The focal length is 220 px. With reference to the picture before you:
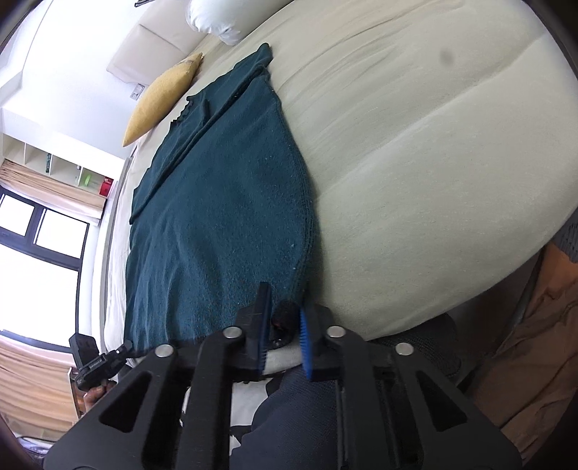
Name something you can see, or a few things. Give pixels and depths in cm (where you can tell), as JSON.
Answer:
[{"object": "garment", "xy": [224, 202], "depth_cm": 23.2}, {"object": "window", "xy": [39, 231]}]

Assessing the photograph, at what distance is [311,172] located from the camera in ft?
0.559

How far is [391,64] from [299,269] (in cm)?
19.7

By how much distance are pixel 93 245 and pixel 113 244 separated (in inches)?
79.77

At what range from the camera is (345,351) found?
64 millimetres

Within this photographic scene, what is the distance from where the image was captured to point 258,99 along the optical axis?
0.258 metres

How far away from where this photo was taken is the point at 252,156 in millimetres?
226

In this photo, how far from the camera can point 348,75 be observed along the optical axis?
17.1 centimetres

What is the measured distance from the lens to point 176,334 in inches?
8.61

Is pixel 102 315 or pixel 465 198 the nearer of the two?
pixel 465 198

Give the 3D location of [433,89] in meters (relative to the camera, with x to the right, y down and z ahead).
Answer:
(0.114, -0.109, 0.117)

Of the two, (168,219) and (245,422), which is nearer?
(245,422)

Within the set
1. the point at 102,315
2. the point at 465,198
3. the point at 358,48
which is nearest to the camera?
the point at 465,198

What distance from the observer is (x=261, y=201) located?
0.636 ft

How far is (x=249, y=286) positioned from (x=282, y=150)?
125 mm

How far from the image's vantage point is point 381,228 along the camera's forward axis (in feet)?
0.406

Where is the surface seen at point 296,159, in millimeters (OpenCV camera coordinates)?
(10, -61, 184)

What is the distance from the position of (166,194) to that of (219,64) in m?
0.401
